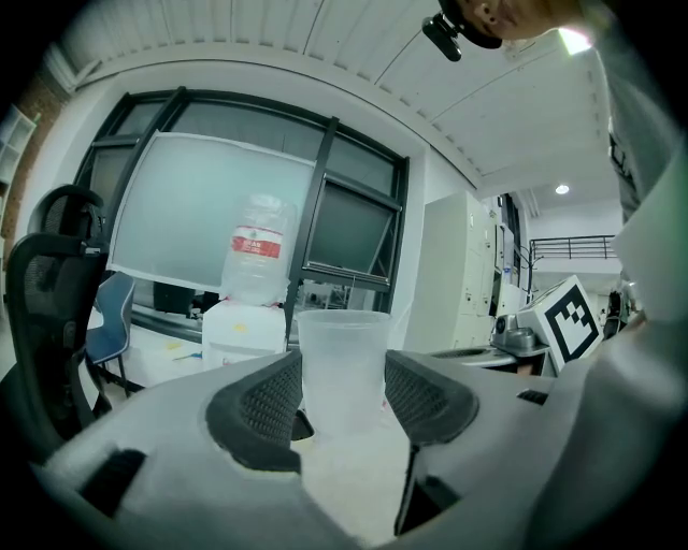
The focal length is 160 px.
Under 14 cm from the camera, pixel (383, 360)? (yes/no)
Yes.
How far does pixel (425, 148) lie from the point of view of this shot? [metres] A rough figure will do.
Maybe 1.39 m.
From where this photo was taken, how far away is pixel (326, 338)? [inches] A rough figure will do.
3 in or so.
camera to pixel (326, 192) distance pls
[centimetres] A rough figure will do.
That's 139 cm.
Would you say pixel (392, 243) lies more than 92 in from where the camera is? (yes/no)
No.
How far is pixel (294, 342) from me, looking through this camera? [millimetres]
Pixel (294, 342) sits about 1327 mm away.
